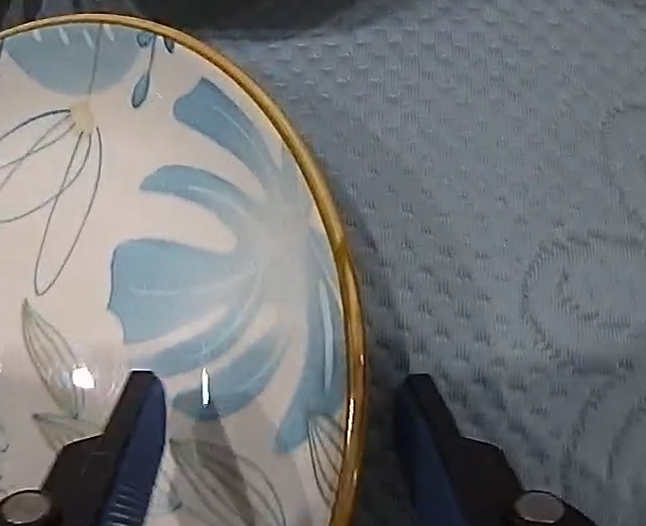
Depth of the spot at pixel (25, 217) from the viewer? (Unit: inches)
5.9 in.
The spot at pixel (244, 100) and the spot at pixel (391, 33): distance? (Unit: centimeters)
Around 4.3 cm, point to point.
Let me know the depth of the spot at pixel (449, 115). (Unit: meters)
I'd estimate 0.124 m.
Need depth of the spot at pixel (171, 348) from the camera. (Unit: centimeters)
The depth is 12.7 cm.
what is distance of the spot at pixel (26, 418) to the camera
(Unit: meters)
It's roughly 0.133 m from the lens.
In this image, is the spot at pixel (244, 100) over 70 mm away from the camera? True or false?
true
